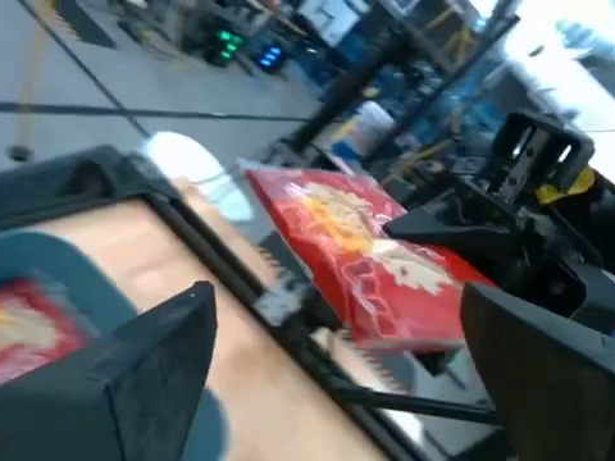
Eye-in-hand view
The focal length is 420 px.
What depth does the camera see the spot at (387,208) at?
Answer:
About 27.2 cm.
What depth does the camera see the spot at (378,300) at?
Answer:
About 18.2 cm.
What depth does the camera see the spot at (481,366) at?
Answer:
About 9.7 cm.
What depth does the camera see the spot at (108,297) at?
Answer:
About 39.9 cm.
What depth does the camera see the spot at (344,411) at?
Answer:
About 72.6 cm.
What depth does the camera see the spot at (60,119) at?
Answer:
About 219.1 cm.
